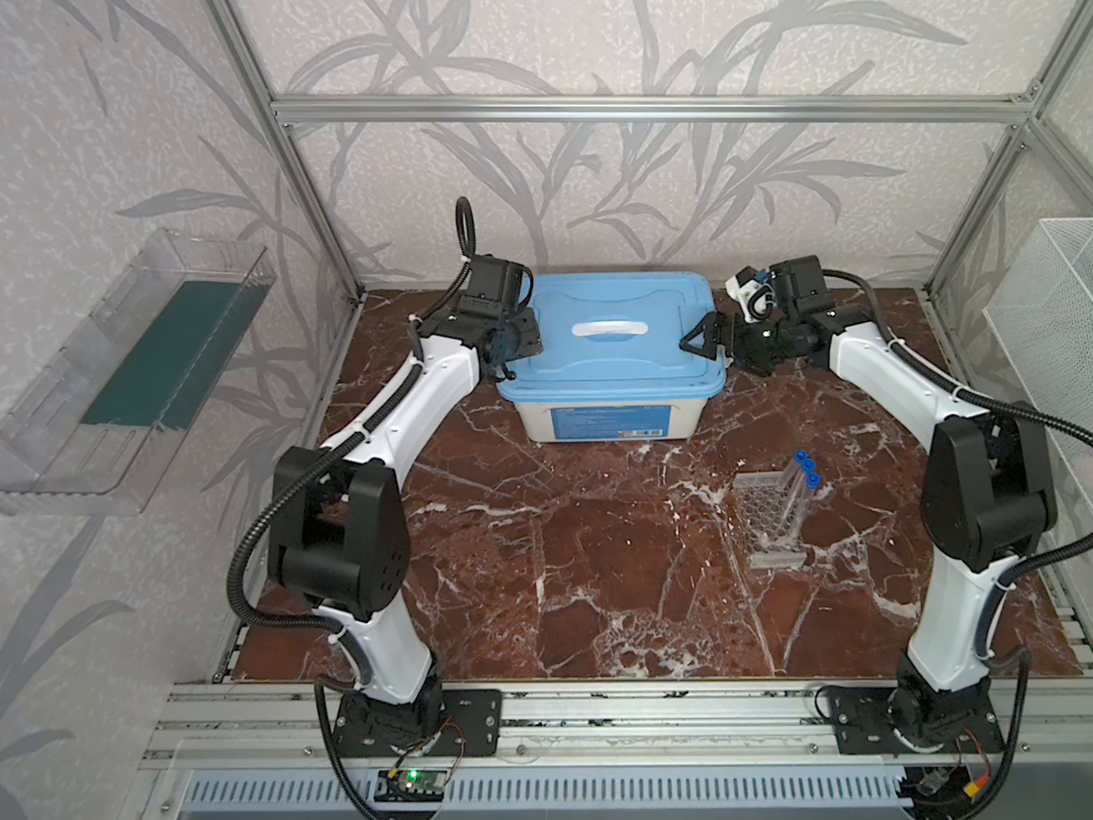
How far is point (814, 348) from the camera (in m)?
0.713
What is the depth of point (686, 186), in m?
1.110
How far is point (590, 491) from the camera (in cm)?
95.9
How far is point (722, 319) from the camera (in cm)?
85.7
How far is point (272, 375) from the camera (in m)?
1.007
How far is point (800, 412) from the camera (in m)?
1.053
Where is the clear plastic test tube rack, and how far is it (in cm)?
(773, 511), 91.1 cm
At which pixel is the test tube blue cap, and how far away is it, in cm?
(807, 466), 80.4 cm
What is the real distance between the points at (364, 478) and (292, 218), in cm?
77.4
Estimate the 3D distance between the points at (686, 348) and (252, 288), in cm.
57.1
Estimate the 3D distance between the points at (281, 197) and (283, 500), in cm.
76.8
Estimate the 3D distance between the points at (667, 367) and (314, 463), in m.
0.519
